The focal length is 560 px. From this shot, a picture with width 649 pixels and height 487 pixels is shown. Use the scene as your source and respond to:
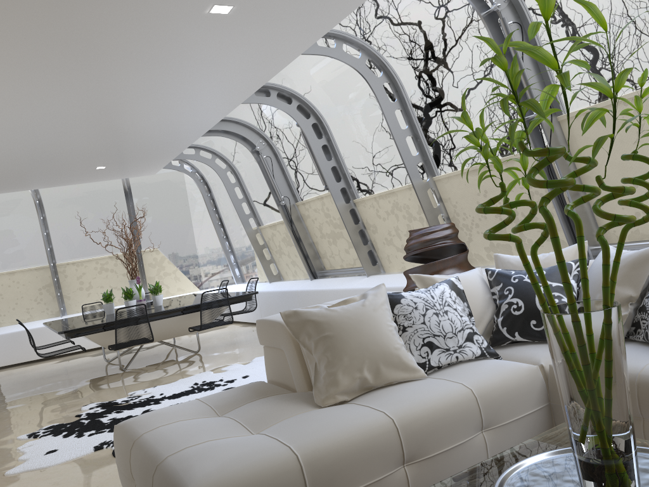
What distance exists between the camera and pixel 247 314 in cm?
1038

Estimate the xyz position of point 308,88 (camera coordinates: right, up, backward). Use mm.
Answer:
(-186, 1854, -6724)

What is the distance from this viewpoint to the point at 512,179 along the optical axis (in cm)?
509

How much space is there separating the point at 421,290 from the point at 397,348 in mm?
499

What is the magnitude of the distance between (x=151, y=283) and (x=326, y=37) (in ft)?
23.7

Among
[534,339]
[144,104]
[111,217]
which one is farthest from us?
[111,217]

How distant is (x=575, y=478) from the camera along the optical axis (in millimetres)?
1653

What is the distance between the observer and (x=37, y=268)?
34.2 ft

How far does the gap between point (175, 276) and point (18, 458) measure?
7045mm

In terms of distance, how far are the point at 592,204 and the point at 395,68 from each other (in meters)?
2.35

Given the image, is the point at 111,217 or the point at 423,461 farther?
the point at 111,217

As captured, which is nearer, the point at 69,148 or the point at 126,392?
the point at 126,392

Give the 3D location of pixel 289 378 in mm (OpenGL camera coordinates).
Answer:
(-197, -771, -3204)

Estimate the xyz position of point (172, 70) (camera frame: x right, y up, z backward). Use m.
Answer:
(-1.29, 1.47, -4.77)

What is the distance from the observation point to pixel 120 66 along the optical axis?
4492mm

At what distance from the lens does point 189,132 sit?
277 inches

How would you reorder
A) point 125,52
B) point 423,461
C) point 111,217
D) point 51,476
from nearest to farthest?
point 423,461, point 51,476, point 125,52, point 111,217

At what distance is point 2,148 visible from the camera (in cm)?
633

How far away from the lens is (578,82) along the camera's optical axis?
4.29 meters

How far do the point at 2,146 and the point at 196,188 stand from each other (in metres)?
4.94

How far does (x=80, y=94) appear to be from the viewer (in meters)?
4.97

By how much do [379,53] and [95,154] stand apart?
4.02 metres

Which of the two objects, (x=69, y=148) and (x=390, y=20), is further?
(x=69, y=148)
